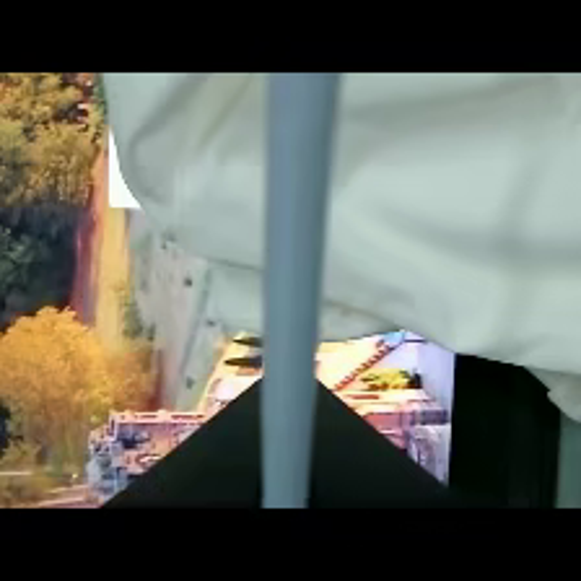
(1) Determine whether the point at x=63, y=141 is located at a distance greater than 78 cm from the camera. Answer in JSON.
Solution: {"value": false}
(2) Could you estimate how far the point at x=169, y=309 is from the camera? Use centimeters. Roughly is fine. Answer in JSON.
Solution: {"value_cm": 38}
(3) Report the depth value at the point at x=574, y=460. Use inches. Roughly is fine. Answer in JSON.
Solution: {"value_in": 14}
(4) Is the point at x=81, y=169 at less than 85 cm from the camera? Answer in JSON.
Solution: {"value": true}
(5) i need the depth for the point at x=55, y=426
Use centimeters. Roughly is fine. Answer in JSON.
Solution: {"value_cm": 40}
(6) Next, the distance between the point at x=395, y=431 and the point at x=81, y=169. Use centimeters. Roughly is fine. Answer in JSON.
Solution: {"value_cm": 25}
